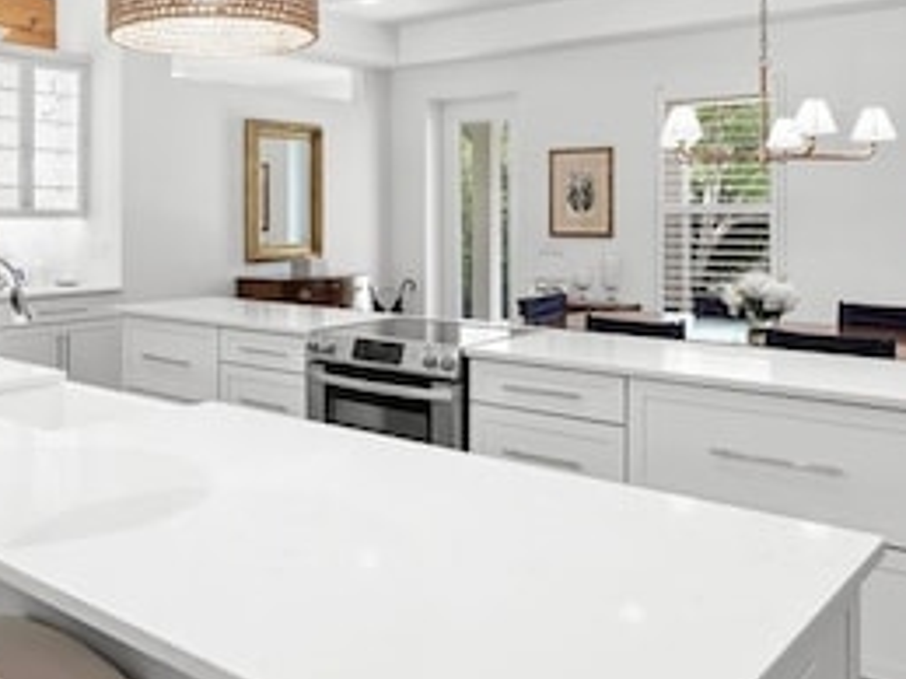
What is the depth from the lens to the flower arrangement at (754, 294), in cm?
421.5
